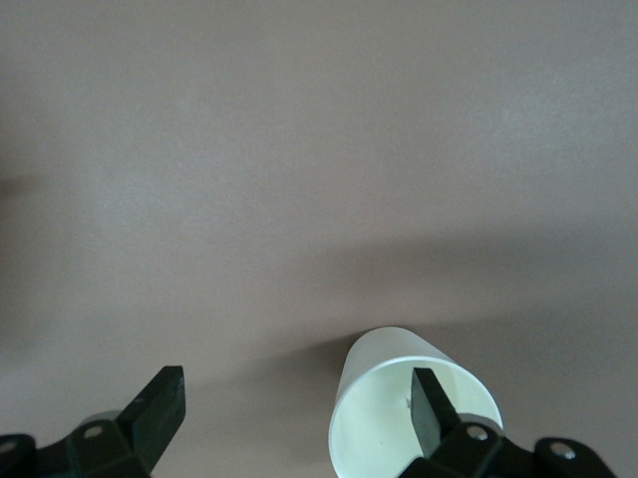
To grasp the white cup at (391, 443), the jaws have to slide right.
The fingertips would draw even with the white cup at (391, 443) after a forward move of 1.9 in.
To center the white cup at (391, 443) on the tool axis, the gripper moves 1.9 in to the right and 2.2 in down.
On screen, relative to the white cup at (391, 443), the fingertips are higher.
